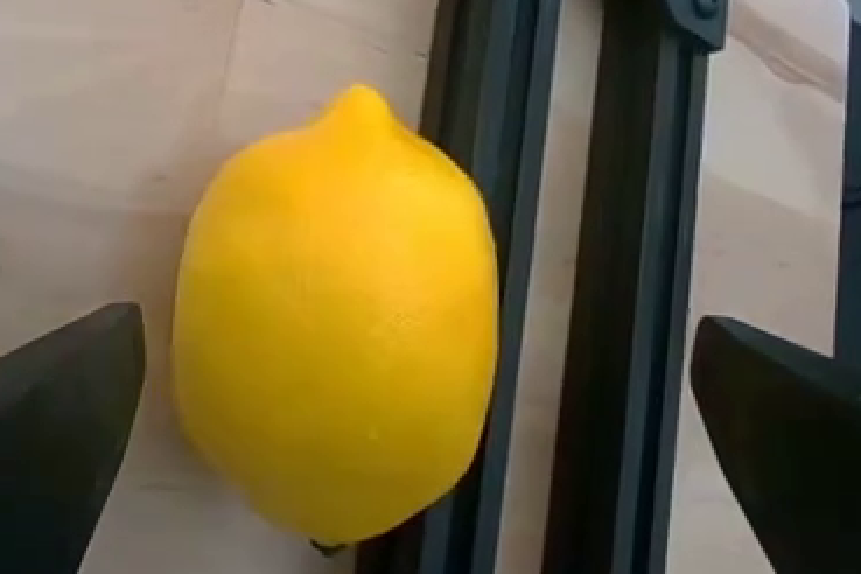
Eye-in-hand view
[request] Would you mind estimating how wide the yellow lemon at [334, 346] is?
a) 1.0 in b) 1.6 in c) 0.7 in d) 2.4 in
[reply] d
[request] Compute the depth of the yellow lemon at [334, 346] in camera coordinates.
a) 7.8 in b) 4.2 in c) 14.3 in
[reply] b
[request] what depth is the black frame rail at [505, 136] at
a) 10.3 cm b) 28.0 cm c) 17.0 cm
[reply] c
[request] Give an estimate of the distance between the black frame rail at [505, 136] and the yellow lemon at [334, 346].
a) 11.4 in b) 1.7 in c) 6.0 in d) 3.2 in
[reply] d
